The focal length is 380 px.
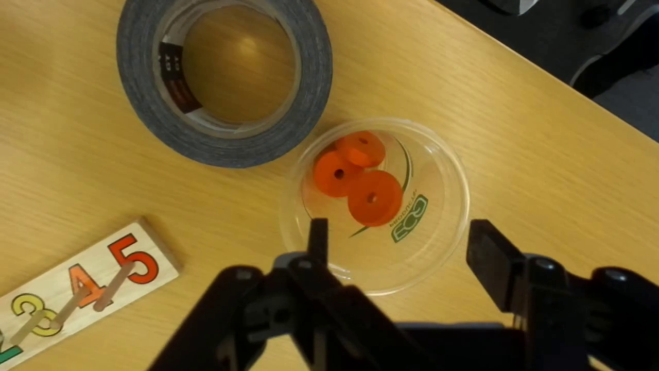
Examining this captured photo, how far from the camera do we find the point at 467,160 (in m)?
0.298

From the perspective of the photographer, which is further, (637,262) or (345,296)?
(637,262)

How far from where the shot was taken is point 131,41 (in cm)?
20.9

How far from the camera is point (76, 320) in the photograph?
0.977 feet

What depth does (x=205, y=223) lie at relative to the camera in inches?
11.59

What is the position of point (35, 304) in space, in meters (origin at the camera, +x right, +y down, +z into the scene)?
(-0.227, 0.089, 0.290)

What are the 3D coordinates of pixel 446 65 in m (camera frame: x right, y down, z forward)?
(0.083, -0.089, 0.273)

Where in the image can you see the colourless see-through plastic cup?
(435, 170)

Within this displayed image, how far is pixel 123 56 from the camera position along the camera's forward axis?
0.691 ft

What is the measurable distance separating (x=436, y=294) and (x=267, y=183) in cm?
17.9

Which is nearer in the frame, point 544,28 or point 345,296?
point 345,296

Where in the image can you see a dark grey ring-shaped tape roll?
(231, 151)

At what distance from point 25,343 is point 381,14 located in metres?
0.370

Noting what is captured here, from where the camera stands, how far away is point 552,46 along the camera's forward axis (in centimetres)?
106.0

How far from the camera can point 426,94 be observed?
0.278 m

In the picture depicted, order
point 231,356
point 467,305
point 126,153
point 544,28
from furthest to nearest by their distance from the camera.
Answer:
point 544,28 → point 467,305 → point 126,153 → point 231,356

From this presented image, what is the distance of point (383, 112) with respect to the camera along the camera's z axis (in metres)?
0.280

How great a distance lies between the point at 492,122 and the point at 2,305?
0.400 m

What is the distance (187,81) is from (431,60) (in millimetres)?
173

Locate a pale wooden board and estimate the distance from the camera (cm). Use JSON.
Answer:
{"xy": [100, 268], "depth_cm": 28.7}
